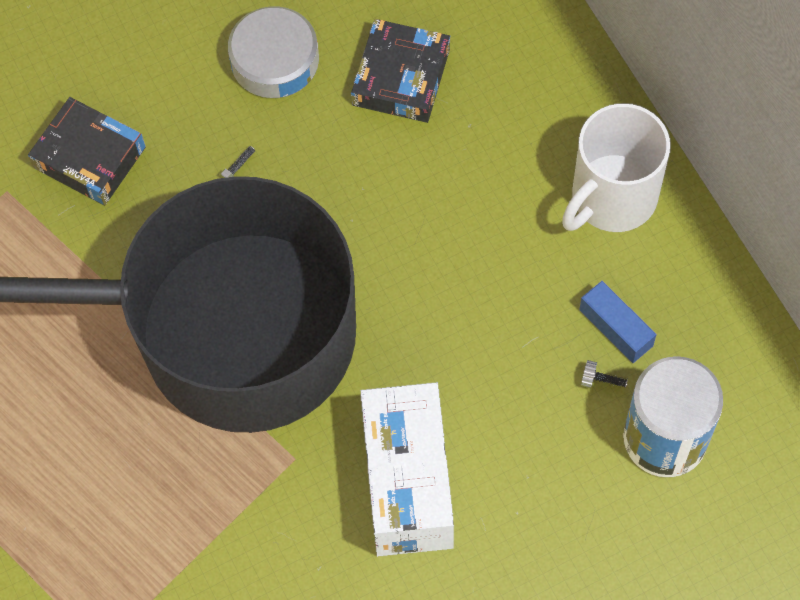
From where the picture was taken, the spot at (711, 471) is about 1.70 meters away.
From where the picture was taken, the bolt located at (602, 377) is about 1.72 meters away.
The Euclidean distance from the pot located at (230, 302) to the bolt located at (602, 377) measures 0.34 meters.
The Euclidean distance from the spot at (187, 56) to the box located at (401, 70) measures 0.21 meters.
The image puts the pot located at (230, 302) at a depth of 1.77 meters.
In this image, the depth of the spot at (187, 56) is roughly 1.88 meters.
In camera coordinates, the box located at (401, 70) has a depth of 1.83 meters.
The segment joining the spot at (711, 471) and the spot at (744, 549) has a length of 0.07 meters.
